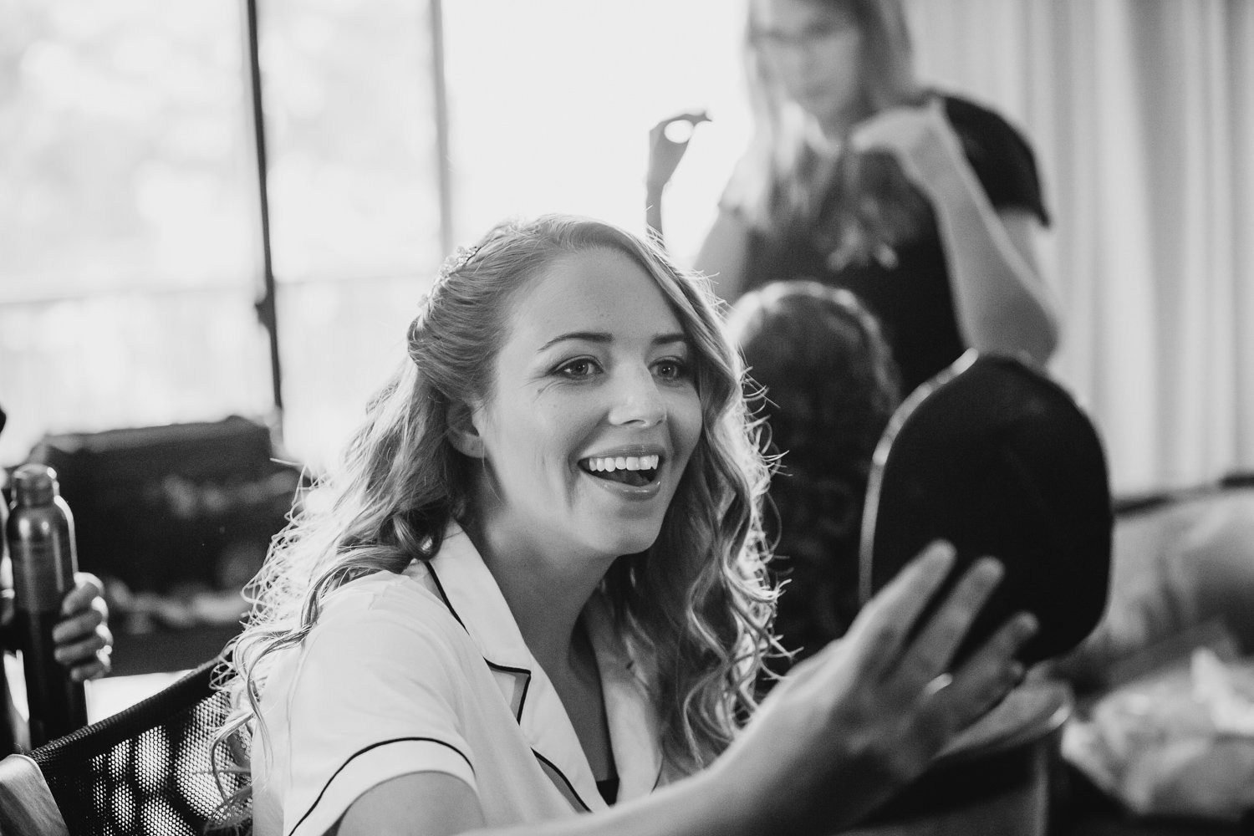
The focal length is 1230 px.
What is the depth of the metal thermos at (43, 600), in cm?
131.1
